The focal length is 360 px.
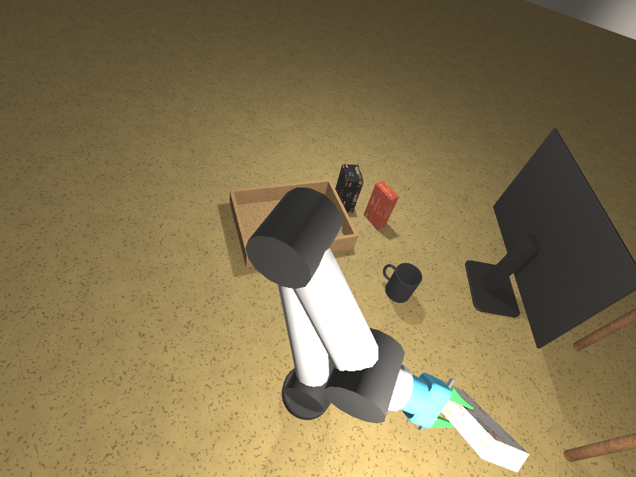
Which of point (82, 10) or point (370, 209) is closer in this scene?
point (370, 209)

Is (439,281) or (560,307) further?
(439,281)

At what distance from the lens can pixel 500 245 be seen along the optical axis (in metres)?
1.473

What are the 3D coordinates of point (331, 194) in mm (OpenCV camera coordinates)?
(55, -175, 1415)

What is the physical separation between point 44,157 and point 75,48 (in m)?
0.881

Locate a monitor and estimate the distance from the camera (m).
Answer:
[553,249], 1.033 m

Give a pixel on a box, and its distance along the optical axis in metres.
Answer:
(381, 205), 1.334 metres

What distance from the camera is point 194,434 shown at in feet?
2.869

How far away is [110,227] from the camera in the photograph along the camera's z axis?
1.209 meters

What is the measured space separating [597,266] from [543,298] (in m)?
0.196

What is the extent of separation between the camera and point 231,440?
2.888 ft

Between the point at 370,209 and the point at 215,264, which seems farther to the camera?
the point at 370,209

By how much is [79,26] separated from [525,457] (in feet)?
8.883

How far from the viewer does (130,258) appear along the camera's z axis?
114.8 cm

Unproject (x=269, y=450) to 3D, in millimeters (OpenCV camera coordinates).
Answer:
(-118, 522, 880)

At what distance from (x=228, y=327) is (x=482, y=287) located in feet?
2.957

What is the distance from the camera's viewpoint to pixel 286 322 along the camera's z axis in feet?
2.189

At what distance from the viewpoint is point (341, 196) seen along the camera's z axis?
1373 mm

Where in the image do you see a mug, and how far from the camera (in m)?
(399, 288), 1.155 m

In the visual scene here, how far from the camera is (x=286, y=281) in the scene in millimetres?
520
